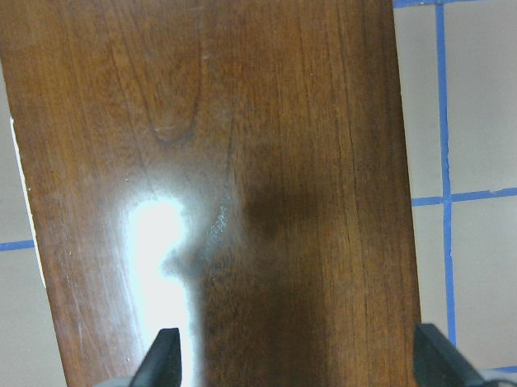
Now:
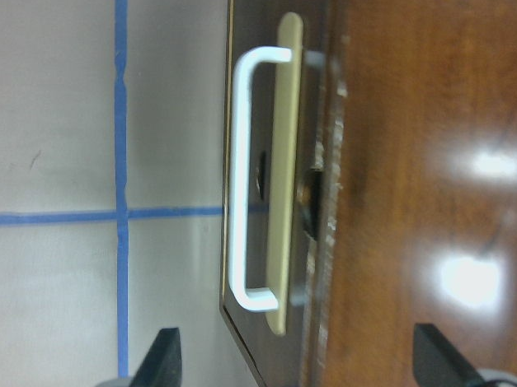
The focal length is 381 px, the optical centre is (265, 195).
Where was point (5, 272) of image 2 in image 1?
out of view
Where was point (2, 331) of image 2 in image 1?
out of view
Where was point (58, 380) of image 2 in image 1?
[34, 349]
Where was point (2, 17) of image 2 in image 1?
out of view
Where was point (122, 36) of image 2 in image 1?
hidden
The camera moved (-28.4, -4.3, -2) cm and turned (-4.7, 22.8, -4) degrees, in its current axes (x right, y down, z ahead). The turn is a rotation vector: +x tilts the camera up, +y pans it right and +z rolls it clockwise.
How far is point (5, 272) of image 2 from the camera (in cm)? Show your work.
Match in image 1: out of view, so can't triangulate
Depth by eye ≈ 33.6 cm
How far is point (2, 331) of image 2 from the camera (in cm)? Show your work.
Match in image 1: out of view, so can't triangulate
Depth by eye ≈ 34.5 cm
